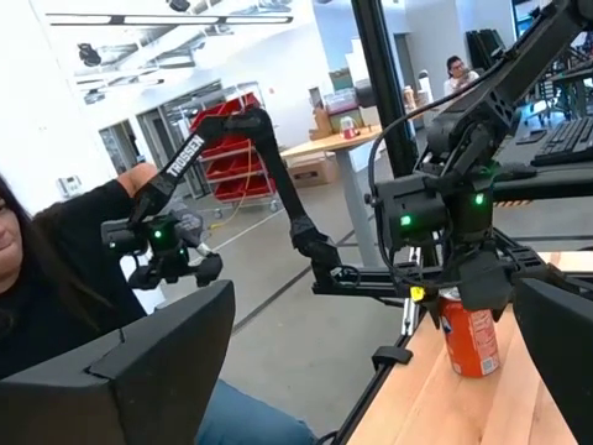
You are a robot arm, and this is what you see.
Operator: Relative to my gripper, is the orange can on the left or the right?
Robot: Hmm, right.
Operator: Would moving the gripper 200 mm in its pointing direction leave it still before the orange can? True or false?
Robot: true
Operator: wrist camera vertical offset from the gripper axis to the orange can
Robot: Approximately 241 mm down.
